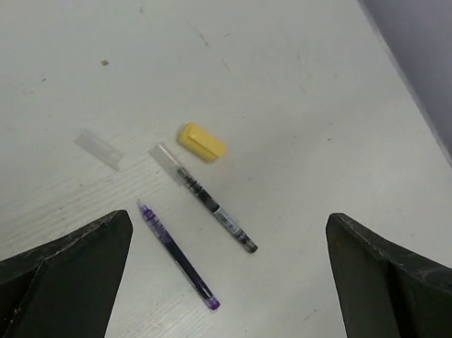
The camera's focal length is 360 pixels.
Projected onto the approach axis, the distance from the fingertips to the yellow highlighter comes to 17 centimetres.
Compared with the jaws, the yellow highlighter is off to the left.
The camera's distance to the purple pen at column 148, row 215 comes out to 32 centimetres.
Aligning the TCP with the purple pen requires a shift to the left.
